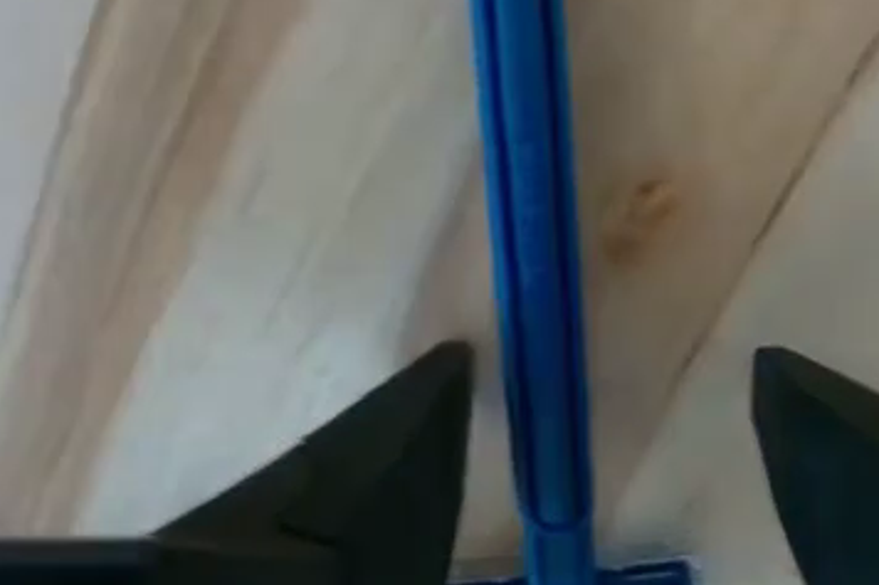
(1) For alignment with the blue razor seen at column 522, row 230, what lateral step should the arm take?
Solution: left 12 millimetres
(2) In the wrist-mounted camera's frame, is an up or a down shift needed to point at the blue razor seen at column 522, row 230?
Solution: up
